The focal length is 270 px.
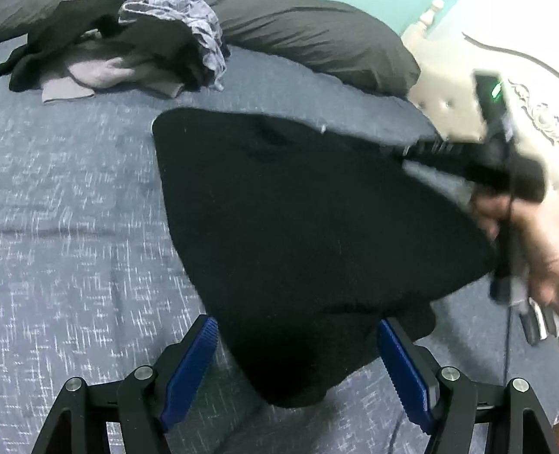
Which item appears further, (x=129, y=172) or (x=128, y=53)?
(x=128, y=53)

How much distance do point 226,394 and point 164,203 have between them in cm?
16.4

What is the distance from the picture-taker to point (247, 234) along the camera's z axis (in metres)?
0.192

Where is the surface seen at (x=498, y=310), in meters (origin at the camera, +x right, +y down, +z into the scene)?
(0.421, 0.153, 0.365)

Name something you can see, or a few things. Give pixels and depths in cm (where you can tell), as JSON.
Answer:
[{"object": "blue-grey bed", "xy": [57, 220]}, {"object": "black garment", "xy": [295, 220], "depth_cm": 20.0}, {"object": "white tufted headboard", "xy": [555, 94]}]

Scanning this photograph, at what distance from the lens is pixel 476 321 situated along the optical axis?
318mm

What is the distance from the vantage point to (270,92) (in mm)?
479

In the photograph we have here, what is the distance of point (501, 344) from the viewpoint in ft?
1.006

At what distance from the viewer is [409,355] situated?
76 mm

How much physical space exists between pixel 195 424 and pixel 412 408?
0.139m

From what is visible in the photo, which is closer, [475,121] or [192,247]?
[192,247]

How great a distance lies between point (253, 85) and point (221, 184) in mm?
356

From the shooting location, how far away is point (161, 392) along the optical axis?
63 millimetres

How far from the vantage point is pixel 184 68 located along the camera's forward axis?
33.2cm

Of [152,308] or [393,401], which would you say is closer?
[152,308]

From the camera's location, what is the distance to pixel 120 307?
155 mm

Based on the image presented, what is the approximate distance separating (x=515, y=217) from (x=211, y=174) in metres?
0.268

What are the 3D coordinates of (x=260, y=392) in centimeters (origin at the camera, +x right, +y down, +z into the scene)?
(-1.5, 11.5, 16.0)
